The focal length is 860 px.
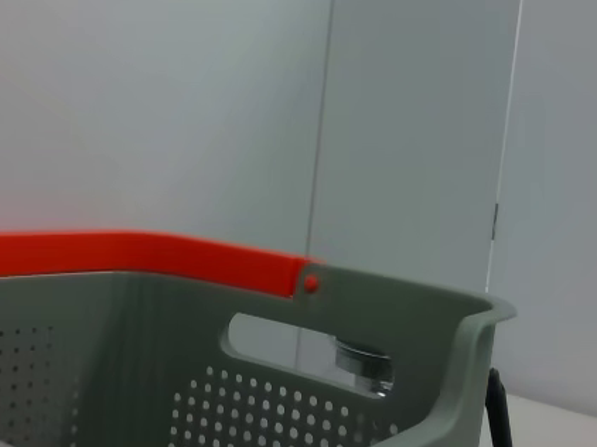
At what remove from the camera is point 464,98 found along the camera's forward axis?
88.9 cm

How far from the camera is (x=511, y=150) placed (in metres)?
0.993

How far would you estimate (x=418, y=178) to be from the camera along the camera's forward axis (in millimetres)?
831

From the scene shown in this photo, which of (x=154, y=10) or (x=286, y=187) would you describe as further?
(x=286, y=187)

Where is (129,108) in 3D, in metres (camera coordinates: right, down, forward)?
(-0.106, -0.072, 0.534)

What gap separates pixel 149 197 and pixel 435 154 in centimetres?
38.0

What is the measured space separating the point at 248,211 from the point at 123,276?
14.6 centimetres

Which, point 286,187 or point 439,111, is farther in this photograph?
point 439,111

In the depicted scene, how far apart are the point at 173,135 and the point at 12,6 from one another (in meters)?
0.142

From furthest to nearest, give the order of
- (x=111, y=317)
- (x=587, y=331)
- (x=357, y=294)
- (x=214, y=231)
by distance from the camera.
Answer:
1. (x=587, y=331)
2. (x=214, y=231)
3. (x=111, y=317)
4. (x=357, y=294)

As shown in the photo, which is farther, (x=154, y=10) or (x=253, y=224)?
(x=253, y=224)

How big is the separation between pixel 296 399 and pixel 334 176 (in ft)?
0.907

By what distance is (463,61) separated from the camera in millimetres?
874

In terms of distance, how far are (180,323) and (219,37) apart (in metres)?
0.203

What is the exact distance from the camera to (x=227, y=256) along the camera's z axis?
0.500 meters

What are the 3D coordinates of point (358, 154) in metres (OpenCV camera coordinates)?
(0.051, -0.059, 0.740)

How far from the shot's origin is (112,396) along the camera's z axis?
51.5 cm

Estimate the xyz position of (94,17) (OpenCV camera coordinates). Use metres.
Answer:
(-0.121, -0.122, 0.503)

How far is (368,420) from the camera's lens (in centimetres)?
44.9

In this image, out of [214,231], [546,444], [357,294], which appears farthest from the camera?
[546,444]

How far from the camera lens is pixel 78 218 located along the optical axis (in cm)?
51.5

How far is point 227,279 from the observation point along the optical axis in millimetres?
498

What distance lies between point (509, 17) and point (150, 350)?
617 mm
